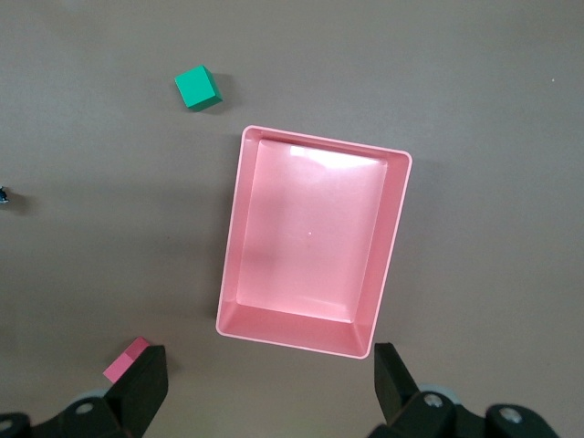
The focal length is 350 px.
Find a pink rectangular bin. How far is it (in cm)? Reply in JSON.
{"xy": [317, 201], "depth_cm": 60.8}
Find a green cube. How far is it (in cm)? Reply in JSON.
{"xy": [197, 87], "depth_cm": 53.9}
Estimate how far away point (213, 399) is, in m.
0.680
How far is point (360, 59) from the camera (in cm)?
56.9
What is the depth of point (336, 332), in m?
0.604
